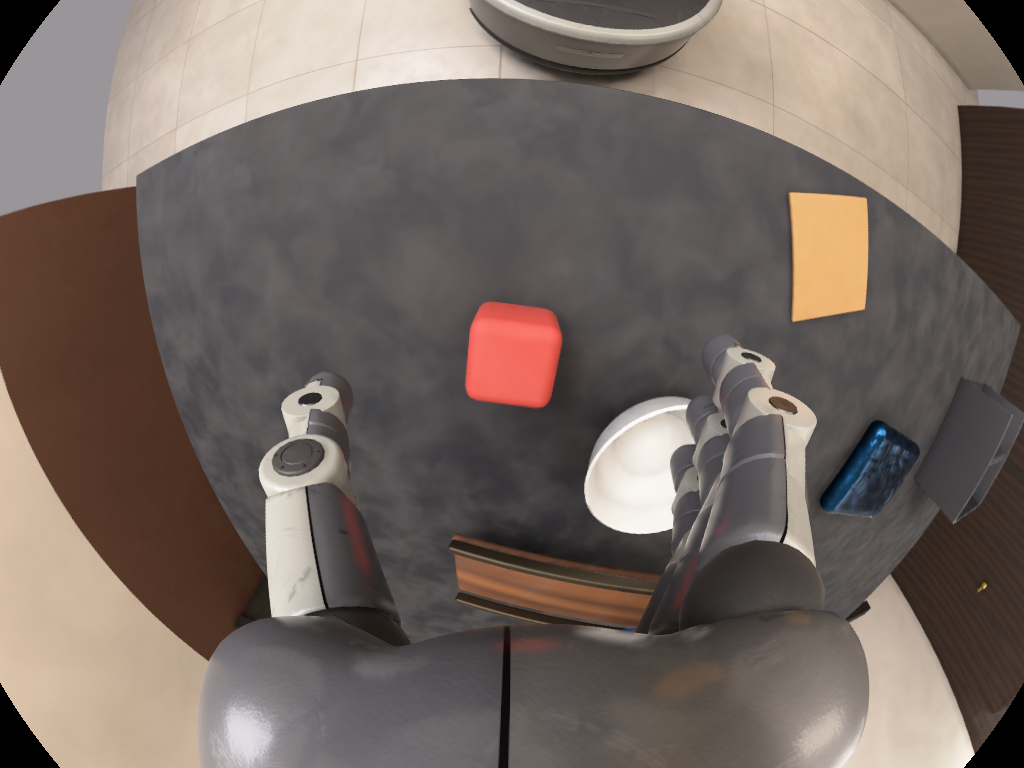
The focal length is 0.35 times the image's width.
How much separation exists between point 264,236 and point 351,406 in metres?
0.17

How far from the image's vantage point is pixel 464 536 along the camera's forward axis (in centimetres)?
28.1

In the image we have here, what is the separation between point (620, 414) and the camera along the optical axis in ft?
0.78

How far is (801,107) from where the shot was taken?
59.8 cm

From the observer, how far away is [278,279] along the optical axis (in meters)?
0.22

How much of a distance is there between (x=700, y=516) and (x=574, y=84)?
0.23 metres

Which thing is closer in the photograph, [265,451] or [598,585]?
[598,585]

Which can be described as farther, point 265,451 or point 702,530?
point 265,451

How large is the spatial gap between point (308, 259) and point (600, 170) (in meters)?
0.20

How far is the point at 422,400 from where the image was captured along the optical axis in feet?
0.85

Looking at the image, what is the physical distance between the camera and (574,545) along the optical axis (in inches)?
12.96

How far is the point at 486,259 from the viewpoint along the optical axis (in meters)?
0.21

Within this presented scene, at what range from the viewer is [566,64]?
0.58 metres

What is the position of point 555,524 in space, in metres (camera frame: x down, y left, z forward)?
(0.131, -0.041, 0.315)

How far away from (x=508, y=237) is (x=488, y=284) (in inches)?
1.28

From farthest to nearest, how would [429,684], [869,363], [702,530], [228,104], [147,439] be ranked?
[228,104] → [147,439] → [869,363] → [702,530] → [429,684]

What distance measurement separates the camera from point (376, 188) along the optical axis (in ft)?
0.63

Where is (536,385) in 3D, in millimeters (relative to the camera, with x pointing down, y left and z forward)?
(1, -13, 194)

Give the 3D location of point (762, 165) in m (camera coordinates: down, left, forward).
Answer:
(-0.150, -0.171, 0.170)

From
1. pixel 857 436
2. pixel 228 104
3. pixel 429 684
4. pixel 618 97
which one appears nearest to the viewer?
pixel 429 684

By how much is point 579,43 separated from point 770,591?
0.83 meters

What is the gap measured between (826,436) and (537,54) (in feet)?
2.93

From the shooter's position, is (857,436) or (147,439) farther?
(147,439)
